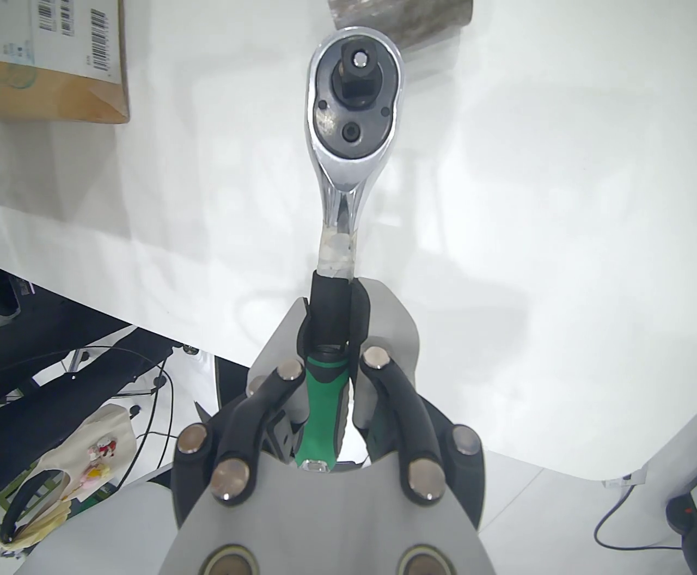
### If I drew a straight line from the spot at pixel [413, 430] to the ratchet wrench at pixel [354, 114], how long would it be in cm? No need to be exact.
9

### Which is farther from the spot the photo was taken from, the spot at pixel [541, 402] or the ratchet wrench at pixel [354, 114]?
spot at pixel [541, 402]

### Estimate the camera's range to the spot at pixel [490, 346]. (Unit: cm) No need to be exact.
17

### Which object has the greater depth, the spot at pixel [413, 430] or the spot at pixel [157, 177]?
spot at pixel [157, 177]

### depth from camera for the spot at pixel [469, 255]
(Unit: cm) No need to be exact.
15

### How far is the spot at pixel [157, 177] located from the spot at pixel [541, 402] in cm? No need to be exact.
32

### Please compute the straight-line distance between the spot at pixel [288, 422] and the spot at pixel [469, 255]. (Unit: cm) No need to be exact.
13

